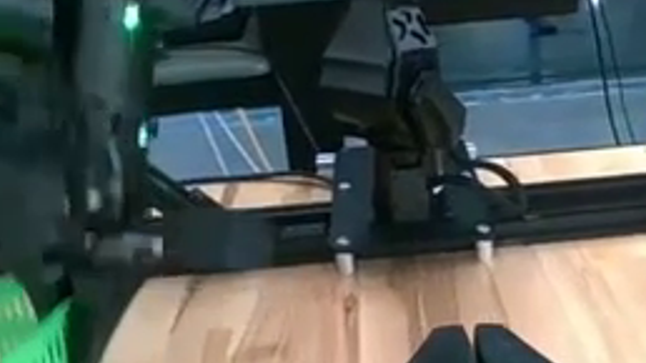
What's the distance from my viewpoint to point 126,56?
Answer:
14.6 inches.
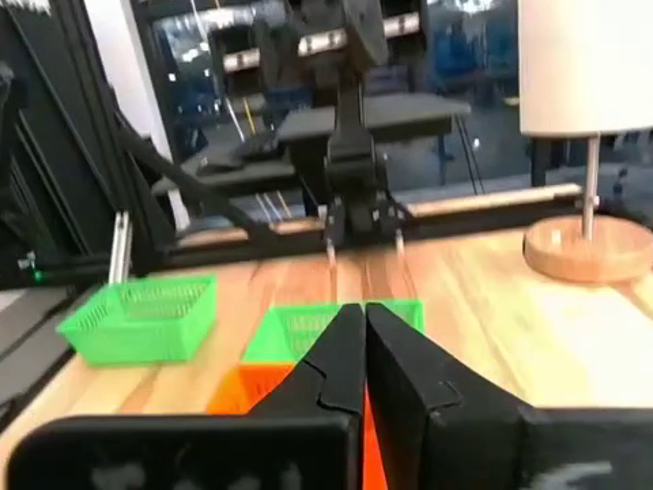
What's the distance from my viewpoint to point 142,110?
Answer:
127.7 inches.
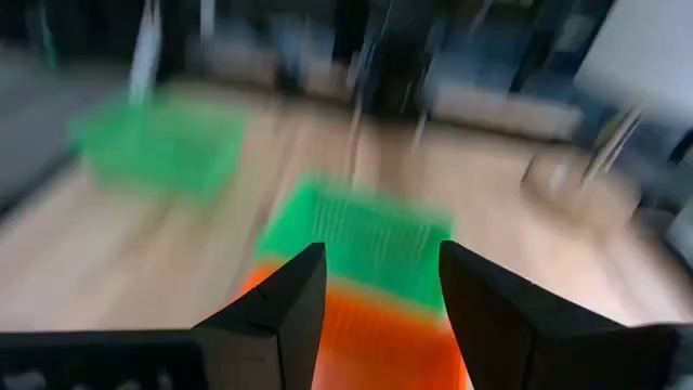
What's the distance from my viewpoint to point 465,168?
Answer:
20.1 inches.
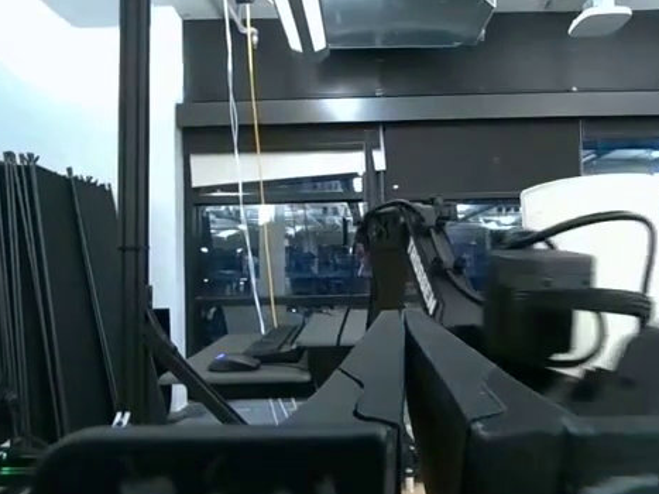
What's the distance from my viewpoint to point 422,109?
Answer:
138.1 inches.
